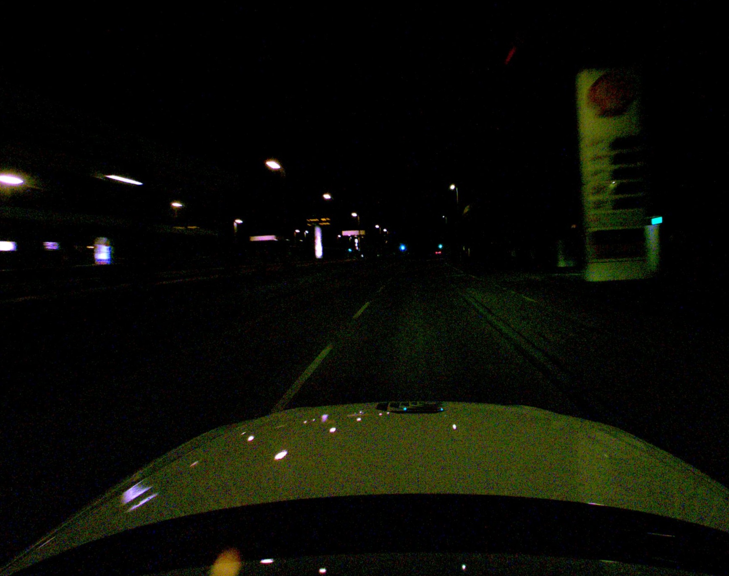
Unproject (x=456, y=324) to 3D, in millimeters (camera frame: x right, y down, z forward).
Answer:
(1878, 734, 8232)

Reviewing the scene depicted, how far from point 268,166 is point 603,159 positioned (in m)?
11.8

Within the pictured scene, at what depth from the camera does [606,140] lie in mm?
10240

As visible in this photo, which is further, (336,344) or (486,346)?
(336,344)

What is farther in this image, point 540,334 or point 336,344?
point 336,344

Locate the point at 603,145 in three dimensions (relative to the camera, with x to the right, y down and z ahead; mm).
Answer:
(6530, -3815, 10258)

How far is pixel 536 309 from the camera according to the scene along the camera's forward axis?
8570mm

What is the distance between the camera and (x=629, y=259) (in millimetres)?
10488

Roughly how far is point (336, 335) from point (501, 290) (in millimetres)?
7003

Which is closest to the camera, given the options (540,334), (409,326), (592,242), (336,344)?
(540,334)

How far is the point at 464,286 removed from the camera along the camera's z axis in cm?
1525

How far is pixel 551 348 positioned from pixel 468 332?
2.02 metres

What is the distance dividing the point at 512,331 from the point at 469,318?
218 centimetres

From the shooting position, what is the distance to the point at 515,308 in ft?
29.2

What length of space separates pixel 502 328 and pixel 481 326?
0.80 metres

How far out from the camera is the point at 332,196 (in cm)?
2675

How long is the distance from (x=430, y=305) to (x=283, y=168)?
8729 millimetres

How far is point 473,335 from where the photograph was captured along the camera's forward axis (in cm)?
718

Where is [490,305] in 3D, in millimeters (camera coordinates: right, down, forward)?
(3047, 432, 9662)

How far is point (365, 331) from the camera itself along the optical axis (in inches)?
316

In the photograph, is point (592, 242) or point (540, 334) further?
point (592, 242)

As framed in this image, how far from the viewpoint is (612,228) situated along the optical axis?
1047 centimetres

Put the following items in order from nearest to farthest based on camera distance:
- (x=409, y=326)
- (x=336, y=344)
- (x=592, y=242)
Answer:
(x=336, y=344) < (x=409, y=326) < (x=592, y=242)
